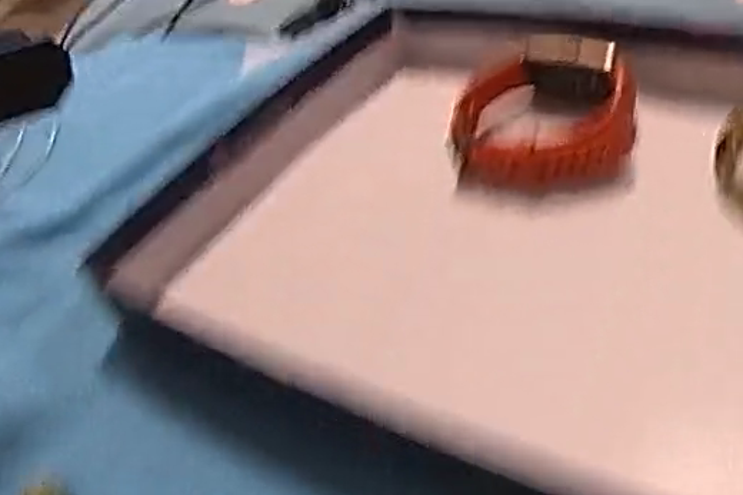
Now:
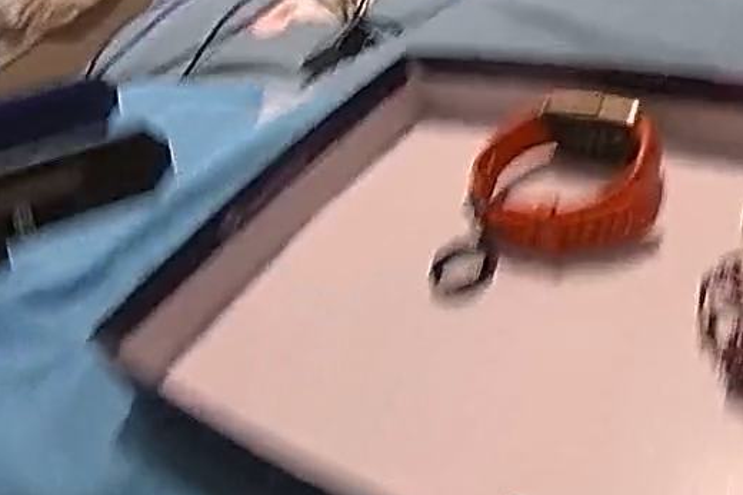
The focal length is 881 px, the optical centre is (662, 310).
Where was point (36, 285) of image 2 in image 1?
[21, 228]
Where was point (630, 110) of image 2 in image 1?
[606, 54]
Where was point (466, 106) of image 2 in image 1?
[448, 53]
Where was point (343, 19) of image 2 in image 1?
out of view
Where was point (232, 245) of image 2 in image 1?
[218, 182]
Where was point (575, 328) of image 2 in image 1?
[552, 254]
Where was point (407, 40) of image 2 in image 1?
out of view
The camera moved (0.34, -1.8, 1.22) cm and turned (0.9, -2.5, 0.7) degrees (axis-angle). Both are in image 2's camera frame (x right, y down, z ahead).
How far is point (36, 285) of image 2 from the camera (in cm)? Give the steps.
Same point in image 1: (21, 228)
Lens distortion: too large to triangulate
Depth ≈ 33.4 cm
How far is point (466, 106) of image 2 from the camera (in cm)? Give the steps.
Same point in image 1: (448, 53)
Lens distortion: too large to triangulate
Depth ≈ 35.9 cm
